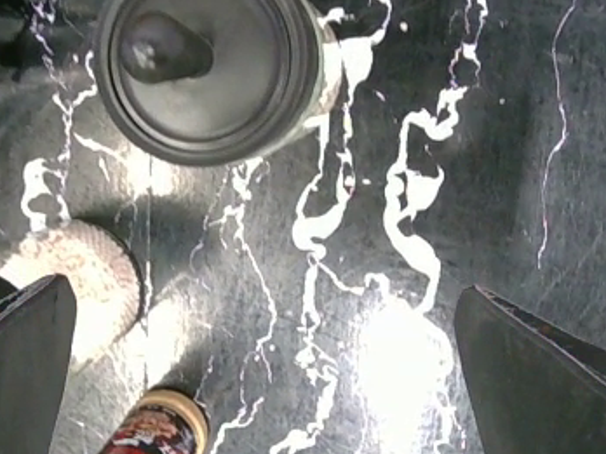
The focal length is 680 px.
Query: How far is the point at (147,242) from me, looking through this camera?
Result: 12.3 in
Query: Can you tell me which is farther away, the point at (70,206) or the point at (544,427)?
Result: The point at (70,206)
Query: distance from the point at (74,209) to the point at (544,427)?
Result: 10.2 in
Query: Estimate the distance between the camera and the point at (321,387).
Result: 12.4 in
Query: Distance of the point at (74,209) from the lens?
Result: 12.4 in
Query: Camera distance of the point at (141,312)?
Result: 12.6 in
